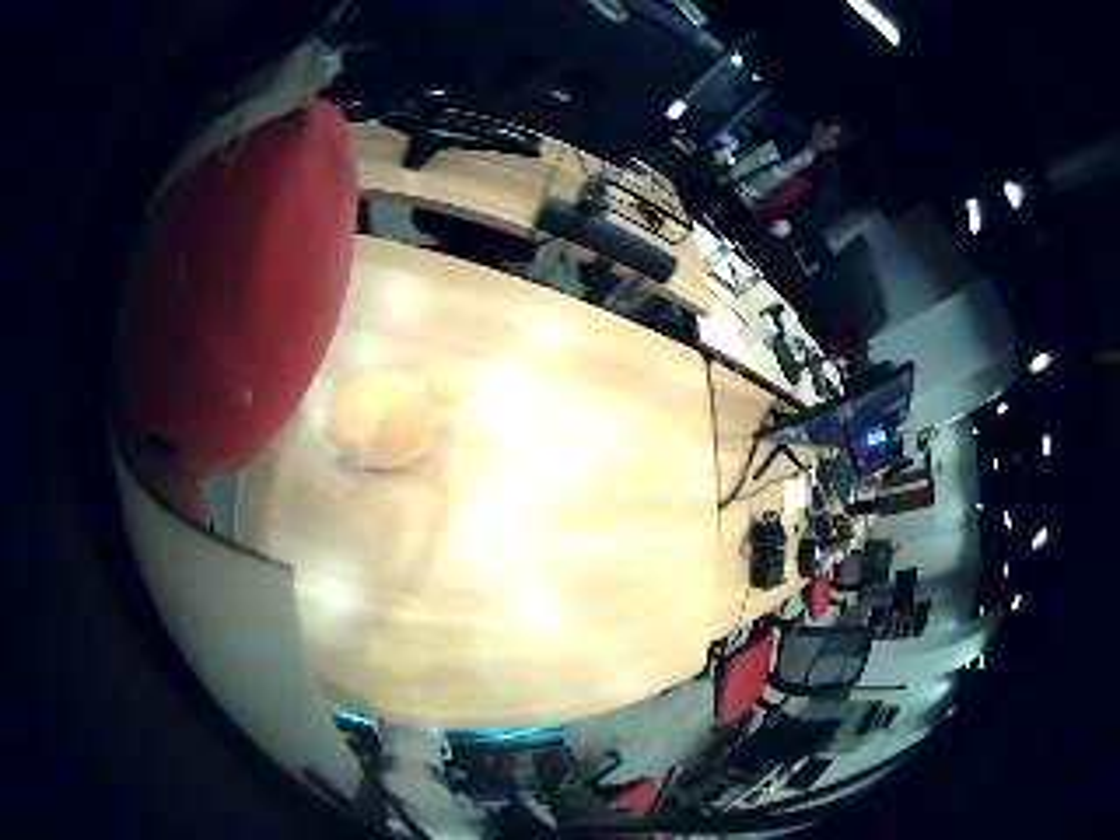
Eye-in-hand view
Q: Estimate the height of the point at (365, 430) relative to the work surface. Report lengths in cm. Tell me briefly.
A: Relative to the work surface, the height of the point at (365, 430) is 10.5 cm.
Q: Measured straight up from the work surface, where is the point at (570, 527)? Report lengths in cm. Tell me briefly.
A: The point at (570, 527) is 0.0 cm above the work surface.
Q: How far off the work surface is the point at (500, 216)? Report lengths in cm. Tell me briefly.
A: Relative to the work surface, the height of the point at (500, 216) is 6.8 cm.
